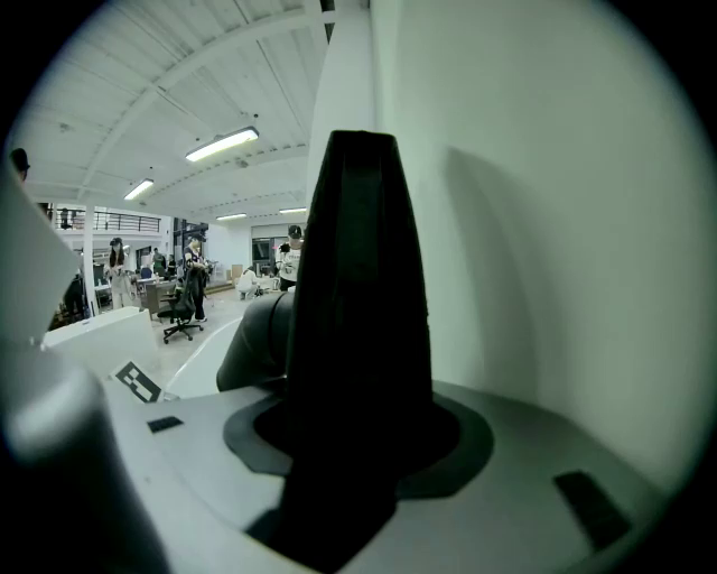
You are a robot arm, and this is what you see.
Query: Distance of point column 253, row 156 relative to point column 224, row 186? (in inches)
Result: It's about 63.3 in.
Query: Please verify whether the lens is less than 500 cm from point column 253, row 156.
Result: Yes.
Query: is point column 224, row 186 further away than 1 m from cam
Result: Yes.
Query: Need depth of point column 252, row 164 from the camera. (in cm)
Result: Approximately 217.4 cm.
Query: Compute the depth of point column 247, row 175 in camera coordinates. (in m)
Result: Around 2.701 m.
